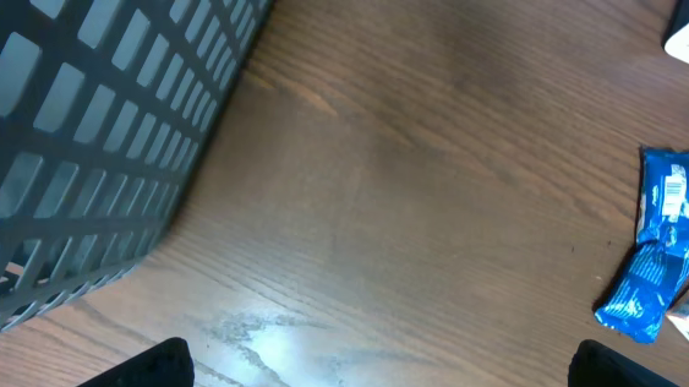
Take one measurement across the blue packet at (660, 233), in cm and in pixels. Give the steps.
Physical size ~ 18.4 cm
Endpoints: (631, 336), (684, 154)
Apparent size = sqrt((684 - 631)**2 + (336 - 154)**2) = 190 px
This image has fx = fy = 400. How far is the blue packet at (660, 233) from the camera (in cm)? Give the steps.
Distance = focal length * physical size / apparent size = 400 * 18.4 / 190 = 38.7 cm
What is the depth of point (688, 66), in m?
0.399
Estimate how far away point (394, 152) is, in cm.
37.1
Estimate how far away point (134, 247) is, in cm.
28.4
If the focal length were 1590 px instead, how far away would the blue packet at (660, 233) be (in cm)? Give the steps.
Distance = focal length * physical size / apparent size = 1590 * 18.4 / 190 = 154.0 cm
